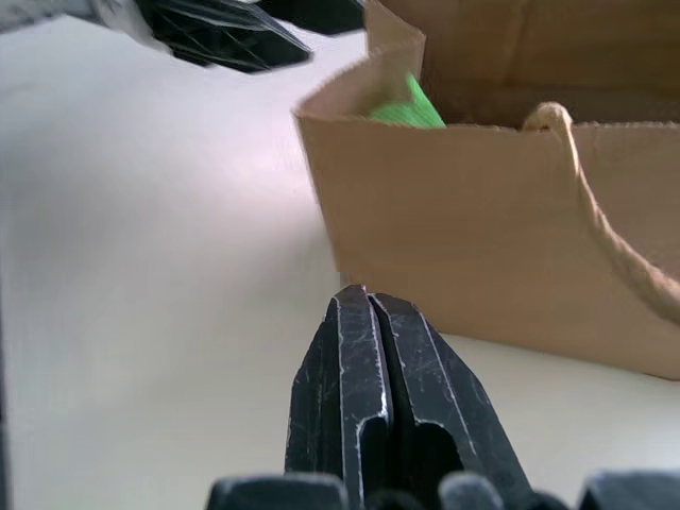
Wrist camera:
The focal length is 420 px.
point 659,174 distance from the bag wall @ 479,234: 2 in
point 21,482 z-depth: 7 in
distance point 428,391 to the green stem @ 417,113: 5 in
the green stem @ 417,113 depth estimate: 7 in
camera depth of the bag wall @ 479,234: 6 in
